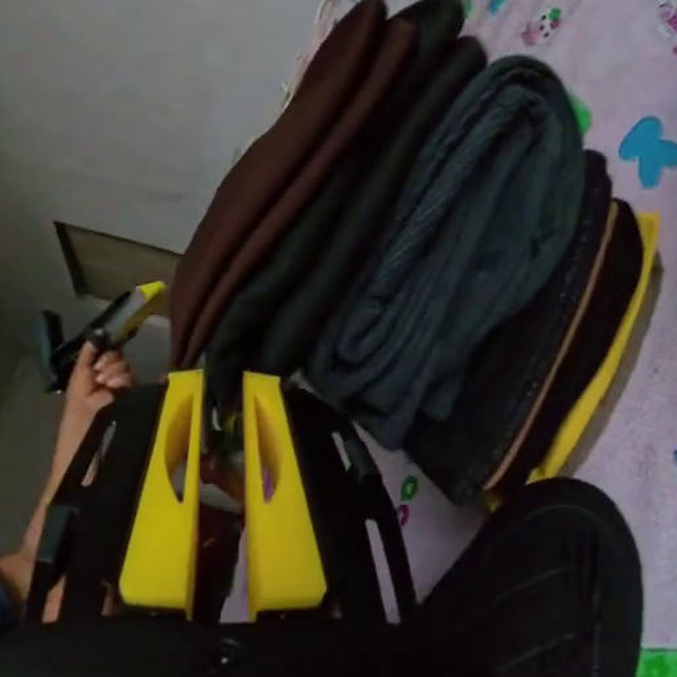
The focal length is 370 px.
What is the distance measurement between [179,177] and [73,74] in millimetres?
562

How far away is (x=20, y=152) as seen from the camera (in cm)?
108.0

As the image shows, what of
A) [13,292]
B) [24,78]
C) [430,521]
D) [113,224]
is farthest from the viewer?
[13,292]

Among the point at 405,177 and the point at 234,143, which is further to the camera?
the point at 234,143

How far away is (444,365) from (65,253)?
224.4 centimetres

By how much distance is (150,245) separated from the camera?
162.7cm

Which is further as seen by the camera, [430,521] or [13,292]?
[13,292]

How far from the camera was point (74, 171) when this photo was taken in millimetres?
1207

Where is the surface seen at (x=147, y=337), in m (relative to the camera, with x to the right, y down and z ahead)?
(-1.391, -0.020, 2.475)

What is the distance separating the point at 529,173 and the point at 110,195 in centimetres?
166.3

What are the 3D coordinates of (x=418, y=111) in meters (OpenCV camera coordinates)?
(0.049, -0.118, 0.181)

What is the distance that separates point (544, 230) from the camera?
0.666 feet

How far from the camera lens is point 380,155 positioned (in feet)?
0.608

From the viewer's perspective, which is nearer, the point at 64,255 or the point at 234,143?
the point at 234,143

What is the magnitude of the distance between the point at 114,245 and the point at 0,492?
309.1 centimetres

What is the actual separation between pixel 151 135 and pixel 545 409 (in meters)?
1.393

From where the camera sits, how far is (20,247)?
165.2cm

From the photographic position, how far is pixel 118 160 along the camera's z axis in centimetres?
118.6

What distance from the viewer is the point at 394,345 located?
0.688 feet

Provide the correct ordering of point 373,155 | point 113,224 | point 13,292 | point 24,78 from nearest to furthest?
point 373,155
point 24,78
point 113,224
point 13,292

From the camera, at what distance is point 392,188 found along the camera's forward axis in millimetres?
189

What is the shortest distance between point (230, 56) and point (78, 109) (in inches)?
24.00

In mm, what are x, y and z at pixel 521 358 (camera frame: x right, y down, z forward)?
(119, 11, 232)
